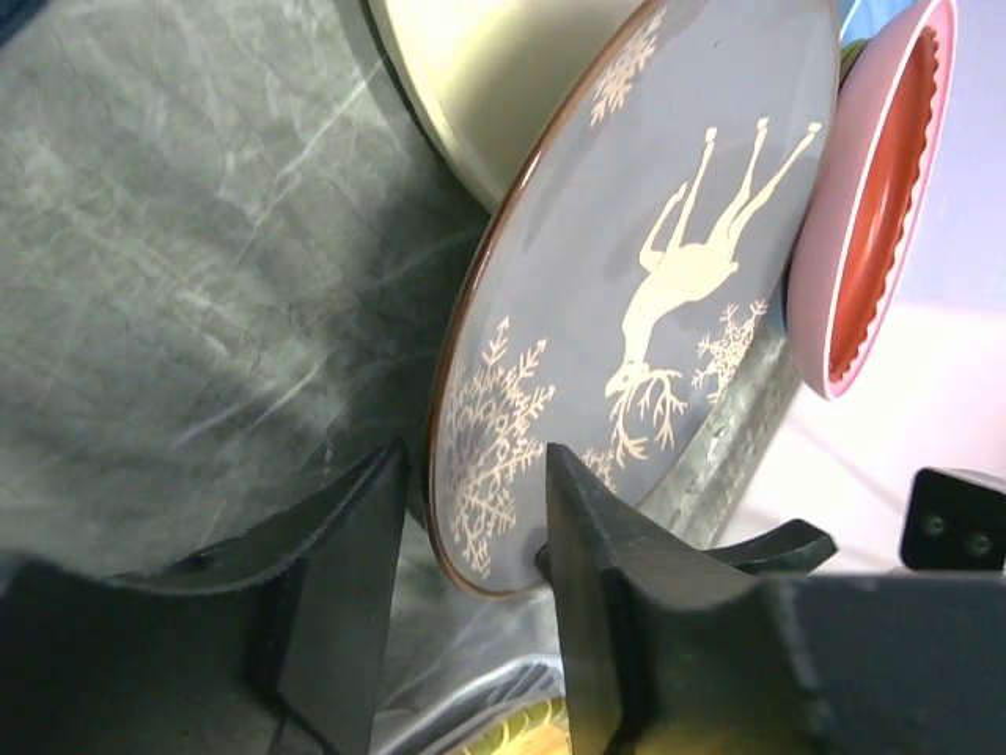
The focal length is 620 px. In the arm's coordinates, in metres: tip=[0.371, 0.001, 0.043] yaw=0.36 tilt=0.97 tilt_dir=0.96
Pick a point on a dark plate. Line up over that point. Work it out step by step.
Dark plate: at (623, 276)
Spot straight below the gripper: (452, 444)
Gap right in the image ≈ 0.087 m
Gap up in the image ≈ 0.027 m
Image right, in the arm's axes = (cos(yaw), sin(yaw)) = (cos(0.36), sin(0.36)) = (0.936, 0.352)
Image up, in the arm's axes = (-sin(yaw), cos(yaw)) = (-0.352, 0.936)
Move = gap right · image right + gap up · image up = 0.087 · (0.936, 0.352) + 0.027 · (-0.352, 0.936) = (0.072, 0.056) m
New position = tip + move = (0.371, 0.001) + (0.072, 0.056) = (0.443, 0.057) m
Length of the move = √(0.072² + 0.056²) = 0.091 m
Lined up before moving (within 0.02 m)? 0.091 ≥ 0.02, so no
